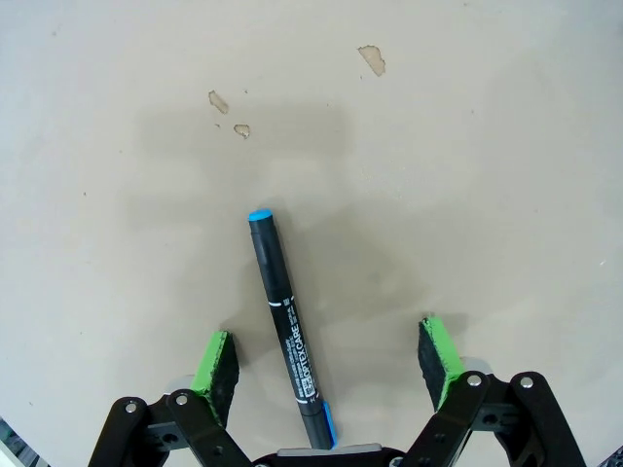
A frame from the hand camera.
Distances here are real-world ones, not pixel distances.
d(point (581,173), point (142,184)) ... 7 inches.
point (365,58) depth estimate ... 4 inches.
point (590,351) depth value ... 6 inches.
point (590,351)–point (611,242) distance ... 3 inches.
